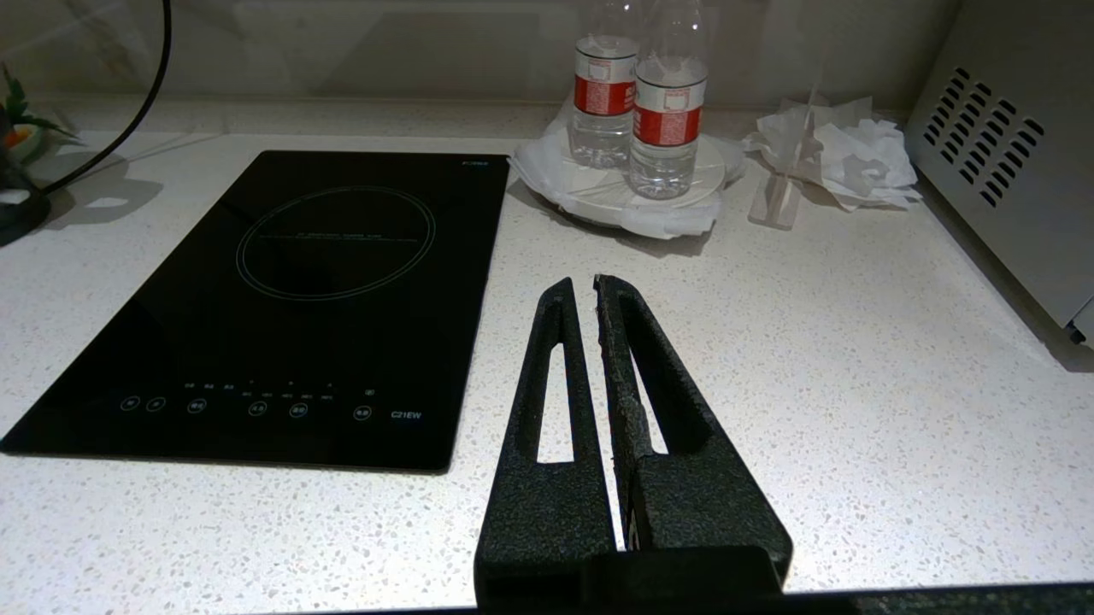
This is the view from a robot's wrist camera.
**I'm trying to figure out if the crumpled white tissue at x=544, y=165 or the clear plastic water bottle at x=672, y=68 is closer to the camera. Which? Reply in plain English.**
The clear plastic water bottle, I think.

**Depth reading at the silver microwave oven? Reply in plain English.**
The silver microwave oven sits about 50.2 cm away.

